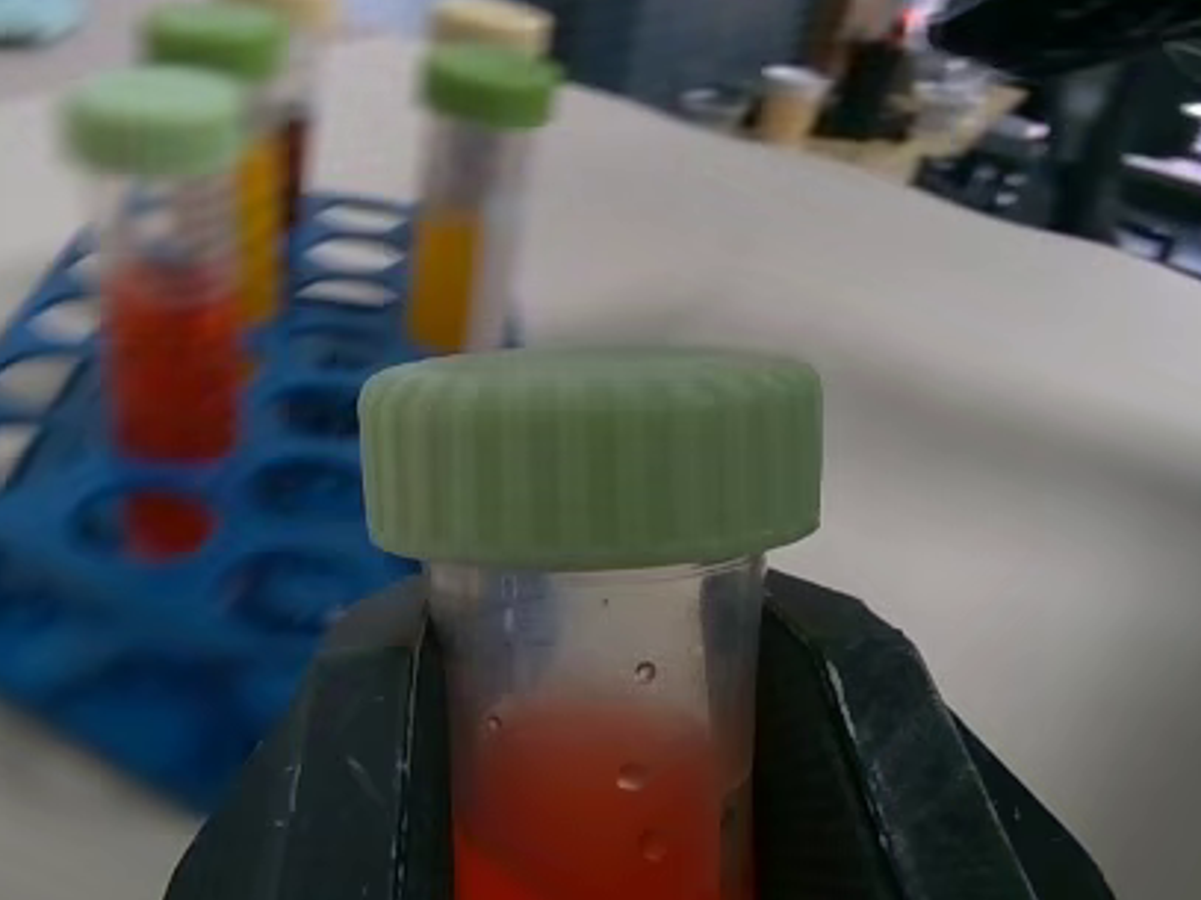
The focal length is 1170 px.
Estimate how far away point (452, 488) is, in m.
0.074
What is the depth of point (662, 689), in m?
0.079
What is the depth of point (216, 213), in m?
0.221
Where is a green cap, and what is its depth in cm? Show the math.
Location: (541, 458)
Edge pixels: (364, 458), (818, 458)
Span in the image = 818 − 364 = 454 px
Actual span ≈ 3.0 cm
Depth = focal length × actual span ÷ span in the image = 1170 × 3.0 ÷ 454 = 7.7 cm
